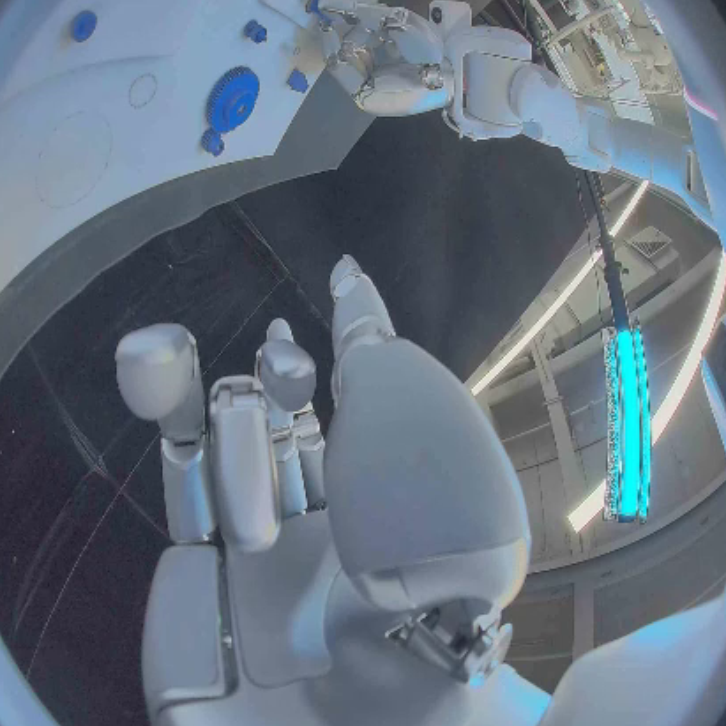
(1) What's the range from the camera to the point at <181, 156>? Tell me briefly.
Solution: Roughly 0.163 meters.
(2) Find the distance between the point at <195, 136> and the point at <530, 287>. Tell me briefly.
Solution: Roughly 1.470 meters.
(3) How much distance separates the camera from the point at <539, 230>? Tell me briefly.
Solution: Maybe 0.990 meters.
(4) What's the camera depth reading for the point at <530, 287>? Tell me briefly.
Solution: 1.121 meters.
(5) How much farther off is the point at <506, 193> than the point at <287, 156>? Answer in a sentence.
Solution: It's 0.536 meters farther away.
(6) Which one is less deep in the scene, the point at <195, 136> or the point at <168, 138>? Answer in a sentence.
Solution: The point at <168, 138> is closer.
